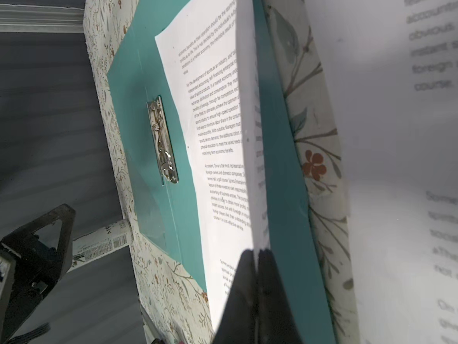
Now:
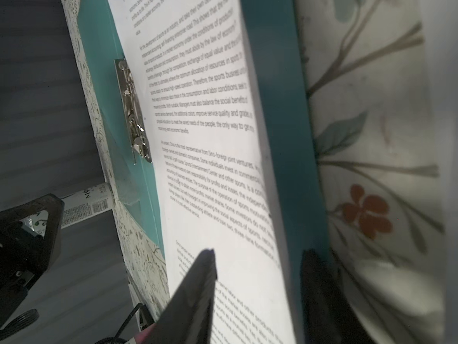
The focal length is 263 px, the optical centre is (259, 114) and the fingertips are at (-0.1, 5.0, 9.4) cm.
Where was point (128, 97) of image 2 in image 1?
[159, 132]
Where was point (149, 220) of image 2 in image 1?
[172, 239]
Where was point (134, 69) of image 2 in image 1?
[178, 104]
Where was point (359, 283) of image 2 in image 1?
[317, 212]
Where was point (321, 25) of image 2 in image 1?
[282, 65]
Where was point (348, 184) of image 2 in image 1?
[304, 151]
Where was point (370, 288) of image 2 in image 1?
[322, 214]
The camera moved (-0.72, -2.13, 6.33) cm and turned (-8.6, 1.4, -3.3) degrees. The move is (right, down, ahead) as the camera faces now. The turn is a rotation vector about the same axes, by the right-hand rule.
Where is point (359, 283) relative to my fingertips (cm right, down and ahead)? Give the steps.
In image 1: (317, 212)
Lens distortion: small
With the camera's turn undone = (317, 212) rotated by (8.6, -1.4, 3.3) degrees = (304, 172)
Disparity in y = 172 - 283 = -111 px
Pixels from centre = 172 - 114 = 58 px
Depth = (focal length * move down - pixels from centre * move ahead) / disparity = (263 * (-2.13) - 58 * 6.33) / (-111) = (-560.19 - 367.14) / (-111) = -927.33 / (-111) = 8.4 cm
Right of the camera ~ 3.2 cm
Down from the camera ~ 5.0 cm
From the fingertips = (right, down, depth) - fingertips = (3.2, 5.0, 8.4) - (-0.1, 5.0, 9.4) = (3.3, 0.0, -1.0) cm
Between the fingers? maybe
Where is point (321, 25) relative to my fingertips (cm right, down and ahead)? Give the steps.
In image 1: (282, 65)
Lens distortion: small
With the camera's turn undone = (282, 65) rotated by (8.6, -1.4, 3.3) degrees = (280, 24)
Disparity in x = 280 - 321 = -41 px
Pixels from centre = 280 - 259 = 21 px
Depth = (focal length * move right - pixels from centre * move ahead) / disparity = (263 * (-0.72) - 21 * 6.33) / (-41) = (-189.36 - 132.93) / (-41) = -322.29 / (-41) = 7.9 cm
Right of the camera ~ 1.9 cm
Down from the camera ~ -2.5 cm
From the fingertips = (right, down, depth) - fingertips = (1.9, -2.5, 7.9) - (-0.1, 5.0, 9.4) = (2.0, -7.5, -1.5) cm
Between the fingers? no
